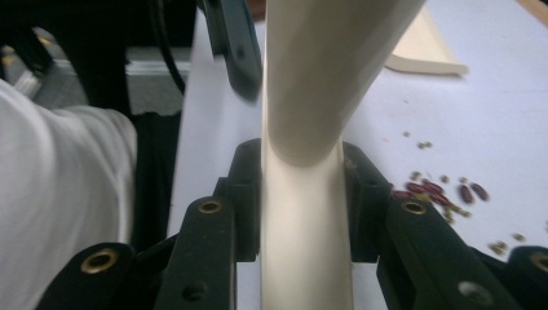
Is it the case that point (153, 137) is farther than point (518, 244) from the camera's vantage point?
Yes

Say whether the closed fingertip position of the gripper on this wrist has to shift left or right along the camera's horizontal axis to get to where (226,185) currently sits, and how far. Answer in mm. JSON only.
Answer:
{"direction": "left", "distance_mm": 22}

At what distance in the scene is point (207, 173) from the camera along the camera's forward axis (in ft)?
0.732

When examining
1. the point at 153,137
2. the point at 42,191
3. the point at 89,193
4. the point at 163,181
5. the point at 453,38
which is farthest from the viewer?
the point at 453,38

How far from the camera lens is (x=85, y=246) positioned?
7.78 inches

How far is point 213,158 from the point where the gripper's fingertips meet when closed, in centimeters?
13.3

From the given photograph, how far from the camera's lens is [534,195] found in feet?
0.756

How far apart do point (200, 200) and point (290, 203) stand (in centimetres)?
2.7

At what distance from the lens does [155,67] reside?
128.3 cm

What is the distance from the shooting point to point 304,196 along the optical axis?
8.6 centimetres

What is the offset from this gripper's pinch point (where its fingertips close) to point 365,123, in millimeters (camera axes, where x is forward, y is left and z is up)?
(154, -78, 36)

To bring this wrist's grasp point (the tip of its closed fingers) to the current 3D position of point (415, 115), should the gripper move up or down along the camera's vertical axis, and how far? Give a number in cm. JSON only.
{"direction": "up", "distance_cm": 4.5}

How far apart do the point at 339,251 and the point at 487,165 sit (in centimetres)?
24.0

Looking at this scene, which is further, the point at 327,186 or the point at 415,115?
the point at 415,115

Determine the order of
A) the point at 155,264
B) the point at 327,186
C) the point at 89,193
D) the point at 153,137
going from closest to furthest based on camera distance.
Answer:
the point at 155,264
the point at 327,186
the point at 89,193
the point at 153,137

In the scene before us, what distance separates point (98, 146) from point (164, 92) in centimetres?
100.2

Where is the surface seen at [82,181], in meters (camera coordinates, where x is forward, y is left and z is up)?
(0.216, 0.148, -0.021)

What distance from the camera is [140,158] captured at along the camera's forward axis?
28.2 cm

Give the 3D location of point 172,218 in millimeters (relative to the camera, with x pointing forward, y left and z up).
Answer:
(199, 72, -46)

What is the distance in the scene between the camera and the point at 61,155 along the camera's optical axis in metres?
0.214

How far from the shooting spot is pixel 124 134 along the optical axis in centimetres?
29.8

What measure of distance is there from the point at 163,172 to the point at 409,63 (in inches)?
11.19

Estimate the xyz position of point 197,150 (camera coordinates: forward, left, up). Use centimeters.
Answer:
(23.6, 6.4, 0.4)

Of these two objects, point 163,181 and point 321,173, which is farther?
point 163,181

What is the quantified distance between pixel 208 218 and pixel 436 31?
0.425 meters

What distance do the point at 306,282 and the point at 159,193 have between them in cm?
22.2

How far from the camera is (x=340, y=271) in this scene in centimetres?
7.5
